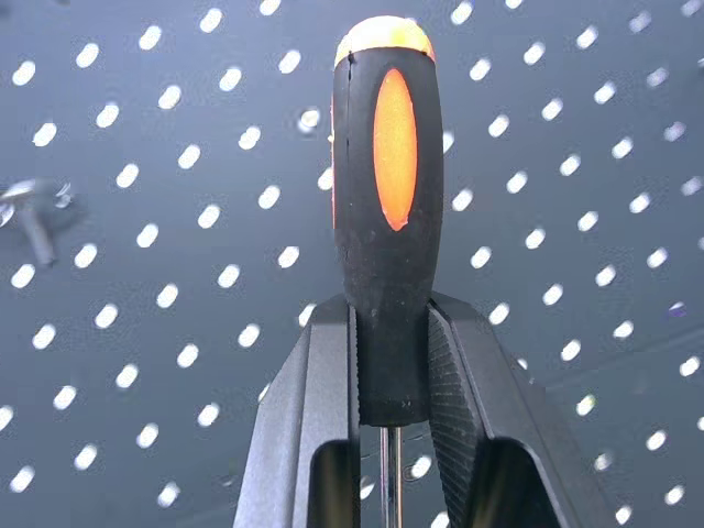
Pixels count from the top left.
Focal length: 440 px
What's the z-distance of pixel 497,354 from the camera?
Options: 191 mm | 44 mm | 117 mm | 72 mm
72 mm
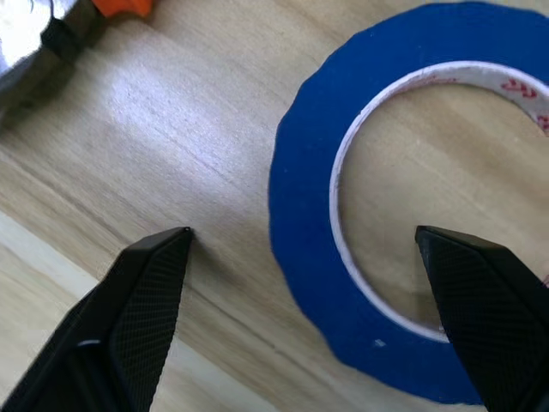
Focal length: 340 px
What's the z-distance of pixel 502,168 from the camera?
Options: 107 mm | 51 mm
107 mm
